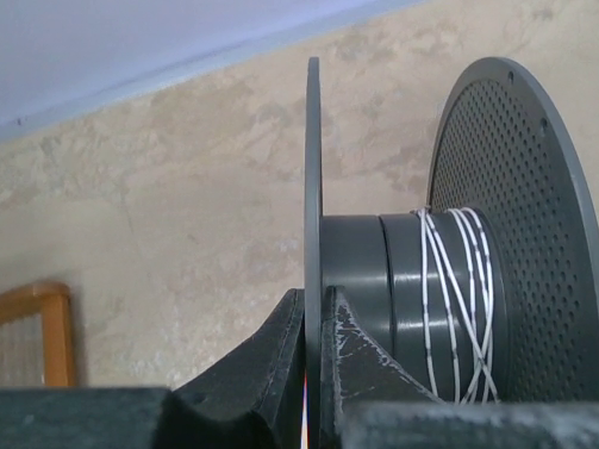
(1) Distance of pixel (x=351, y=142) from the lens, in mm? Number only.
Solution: 504
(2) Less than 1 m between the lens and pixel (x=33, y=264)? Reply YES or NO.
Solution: YES
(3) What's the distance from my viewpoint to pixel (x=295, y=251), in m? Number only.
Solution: 0.472
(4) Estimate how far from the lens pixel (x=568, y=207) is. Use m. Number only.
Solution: 0.131
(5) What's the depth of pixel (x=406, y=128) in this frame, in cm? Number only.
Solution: 50.0
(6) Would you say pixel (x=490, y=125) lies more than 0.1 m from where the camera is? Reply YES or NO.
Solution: YES
